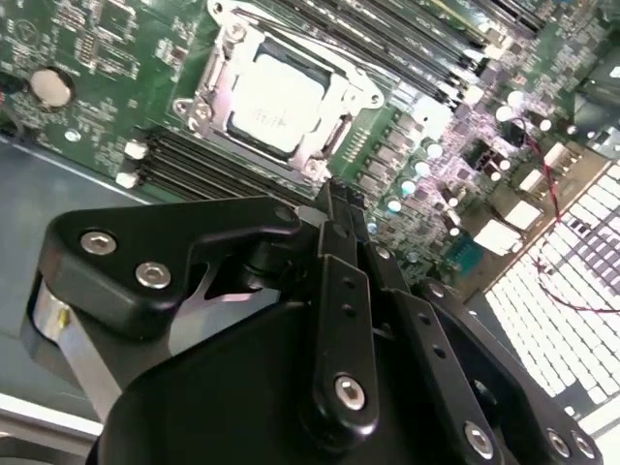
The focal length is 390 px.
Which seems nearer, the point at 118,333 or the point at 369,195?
the point at 118,333

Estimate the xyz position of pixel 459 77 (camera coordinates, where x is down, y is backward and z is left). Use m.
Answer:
(-0.080, -0.200, -0.079)

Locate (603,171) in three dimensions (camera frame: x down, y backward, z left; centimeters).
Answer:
(-3.0, -19.6, -15.2)

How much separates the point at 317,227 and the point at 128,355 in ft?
0.234

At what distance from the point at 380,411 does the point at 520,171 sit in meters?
0.207

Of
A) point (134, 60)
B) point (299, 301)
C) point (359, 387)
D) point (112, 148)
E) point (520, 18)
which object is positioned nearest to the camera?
point (359, 387)

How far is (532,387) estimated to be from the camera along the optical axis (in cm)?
9.1

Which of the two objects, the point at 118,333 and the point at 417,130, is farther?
the point at 417,130

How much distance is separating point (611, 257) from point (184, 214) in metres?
0.189

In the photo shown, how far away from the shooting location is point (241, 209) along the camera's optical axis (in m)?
0.104

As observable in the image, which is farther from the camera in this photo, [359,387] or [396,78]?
[396,78]

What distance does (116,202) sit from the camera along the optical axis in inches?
9.02

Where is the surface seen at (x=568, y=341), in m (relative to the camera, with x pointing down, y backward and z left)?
(0.052, -0.176, -0.121)

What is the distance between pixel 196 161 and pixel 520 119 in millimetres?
184

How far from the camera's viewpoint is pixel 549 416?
0.274 ft

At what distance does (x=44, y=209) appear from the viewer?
198 millimetres

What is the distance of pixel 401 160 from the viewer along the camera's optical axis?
0.231m

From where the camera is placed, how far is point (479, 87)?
194mm

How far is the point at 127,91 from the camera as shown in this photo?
0.214 m

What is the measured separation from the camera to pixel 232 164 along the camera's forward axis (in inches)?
9.18

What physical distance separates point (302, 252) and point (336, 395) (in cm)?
5.5

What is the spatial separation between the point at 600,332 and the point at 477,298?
0.079m

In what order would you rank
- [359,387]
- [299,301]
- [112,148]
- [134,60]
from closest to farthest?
[359,387]
[299,301]
[134,60]
[112,148]
